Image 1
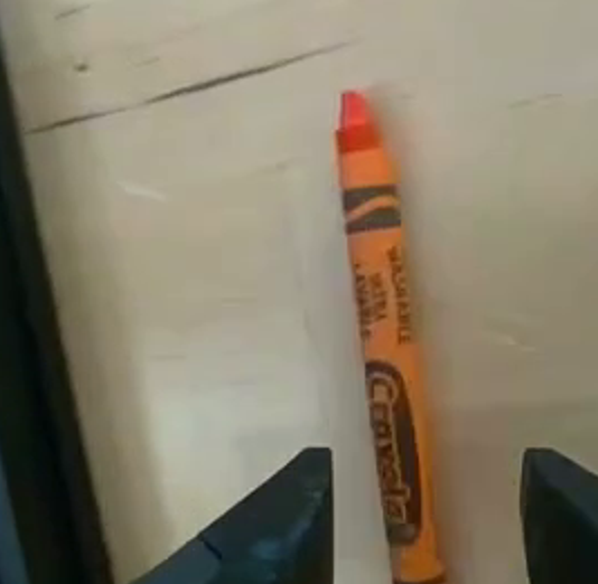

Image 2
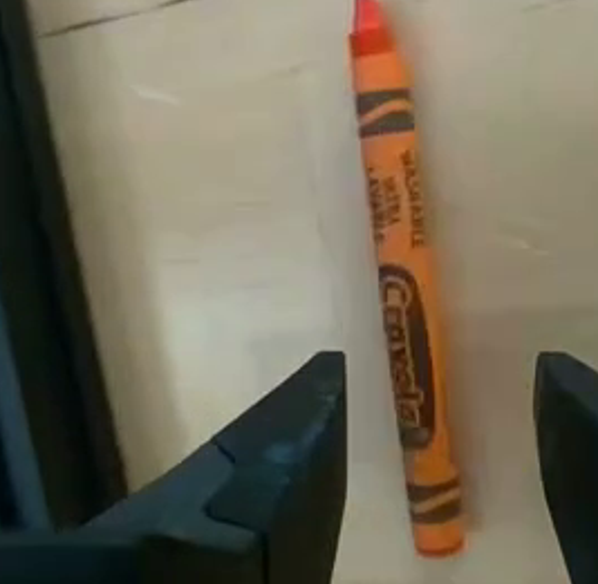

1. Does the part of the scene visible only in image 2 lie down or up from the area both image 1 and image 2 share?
down
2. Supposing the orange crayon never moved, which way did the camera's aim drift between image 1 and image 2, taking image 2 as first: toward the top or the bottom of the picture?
the top
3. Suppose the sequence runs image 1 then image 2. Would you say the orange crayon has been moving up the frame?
yes
